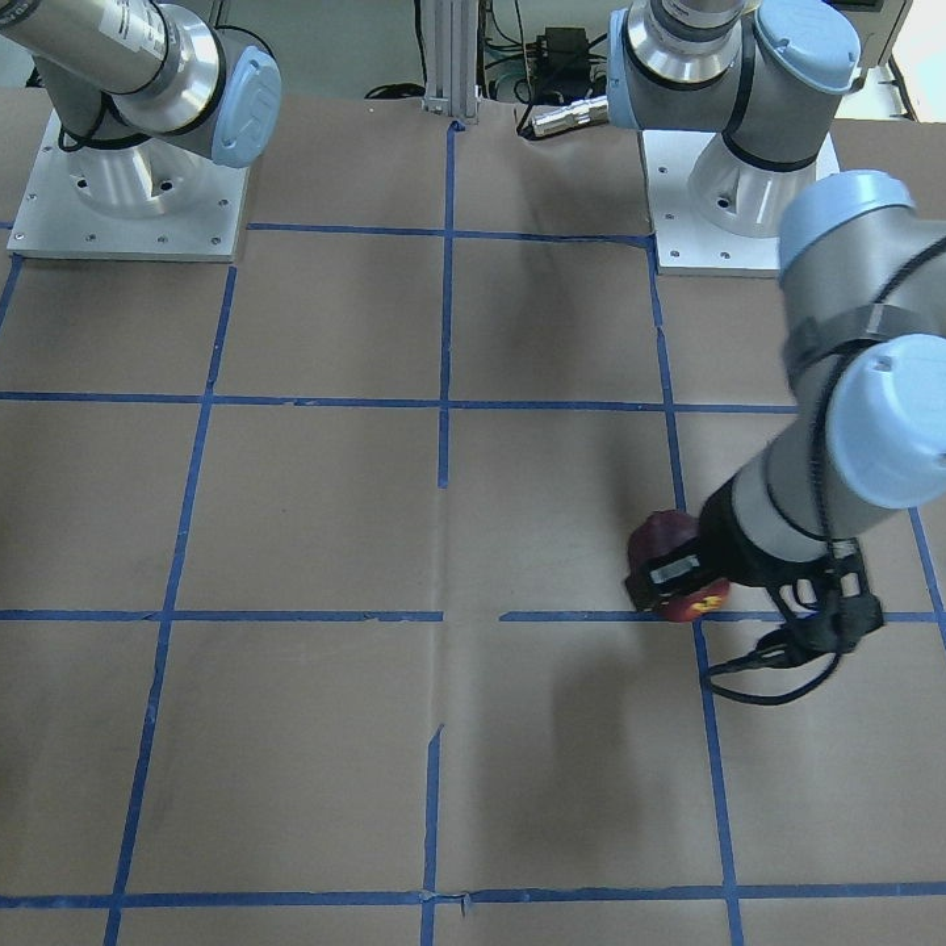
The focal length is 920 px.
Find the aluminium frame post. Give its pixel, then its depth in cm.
(451, 25), 108.7 cm
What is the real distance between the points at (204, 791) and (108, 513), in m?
0.29
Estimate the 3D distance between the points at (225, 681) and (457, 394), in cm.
37.1
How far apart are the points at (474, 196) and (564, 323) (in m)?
0.22
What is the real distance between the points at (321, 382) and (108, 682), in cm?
36.4
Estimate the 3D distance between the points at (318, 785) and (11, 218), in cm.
76.4
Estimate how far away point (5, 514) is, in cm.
88.4
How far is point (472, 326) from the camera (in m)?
1.02
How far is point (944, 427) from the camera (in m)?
0.43
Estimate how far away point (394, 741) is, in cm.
79.5
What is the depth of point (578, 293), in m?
1.05
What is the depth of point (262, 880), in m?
0.73
